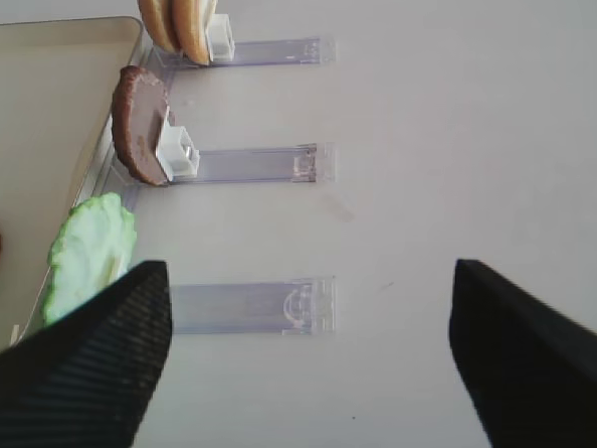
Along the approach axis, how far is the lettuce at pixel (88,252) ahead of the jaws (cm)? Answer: Approximately 13.2 centimetres.
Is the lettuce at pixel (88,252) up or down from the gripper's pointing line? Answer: Move the gripper down.
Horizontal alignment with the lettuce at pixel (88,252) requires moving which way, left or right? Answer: Left, I think.
